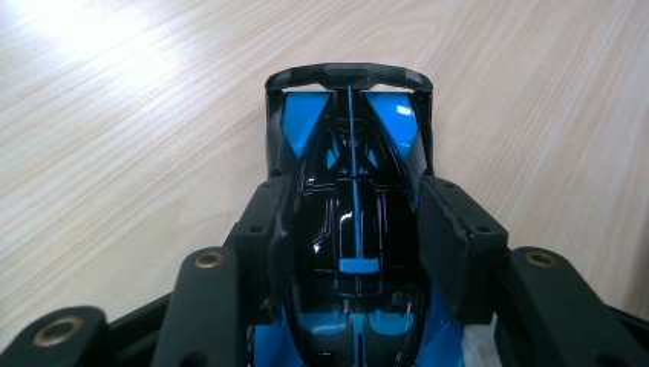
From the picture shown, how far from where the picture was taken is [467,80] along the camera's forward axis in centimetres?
18.7

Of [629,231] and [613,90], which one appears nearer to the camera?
[629,231]

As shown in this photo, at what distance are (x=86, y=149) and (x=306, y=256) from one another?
0.13 m

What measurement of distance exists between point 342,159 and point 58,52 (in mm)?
195

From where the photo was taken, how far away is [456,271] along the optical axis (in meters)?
0.07

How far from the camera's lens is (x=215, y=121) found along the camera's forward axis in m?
0.17

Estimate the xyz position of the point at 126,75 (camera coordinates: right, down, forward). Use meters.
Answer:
(-0.110, -0.060, 0.183)

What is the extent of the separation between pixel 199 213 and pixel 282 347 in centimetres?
7.7

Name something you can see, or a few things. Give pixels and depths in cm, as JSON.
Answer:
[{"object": "toy car", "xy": [352, 199], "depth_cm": 9.2}]

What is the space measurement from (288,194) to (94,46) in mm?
186

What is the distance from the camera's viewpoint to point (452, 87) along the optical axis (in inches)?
7.21

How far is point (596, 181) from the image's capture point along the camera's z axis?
15.4cm

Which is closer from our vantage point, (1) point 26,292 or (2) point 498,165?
(1) point 26,292

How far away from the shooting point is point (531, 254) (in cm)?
6.5

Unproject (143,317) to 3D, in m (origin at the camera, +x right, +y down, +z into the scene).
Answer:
(-0.035, 0.026, 0.063)

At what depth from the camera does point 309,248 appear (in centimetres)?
9.0

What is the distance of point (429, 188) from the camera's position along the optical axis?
0.09 m

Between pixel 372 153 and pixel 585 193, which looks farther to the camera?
pixel 585 193
